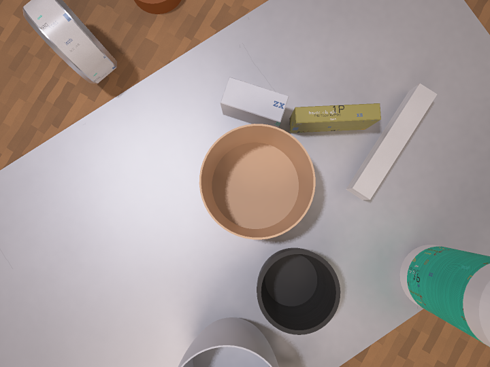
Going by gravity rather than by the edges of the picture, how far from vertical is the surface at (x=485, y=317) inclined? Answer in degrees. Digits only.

32

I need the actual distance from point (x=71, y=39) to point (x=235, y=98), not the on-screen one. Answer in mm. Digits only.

152

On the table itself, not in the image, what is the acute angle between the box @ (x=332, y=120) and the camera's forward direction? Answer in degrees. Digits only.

89

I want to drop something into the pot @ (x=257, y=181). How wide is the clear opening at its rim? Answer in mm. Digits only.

99

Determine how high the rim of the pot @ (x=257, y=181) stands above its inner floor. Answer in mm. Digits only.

61

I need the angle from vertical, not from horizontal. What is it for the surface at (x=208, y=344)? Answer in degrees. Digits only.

0

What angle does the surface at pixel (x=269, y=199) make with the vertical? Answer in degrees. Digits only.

90

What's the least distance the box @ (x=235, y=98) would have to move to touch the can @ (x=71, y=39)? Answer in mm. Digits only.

113

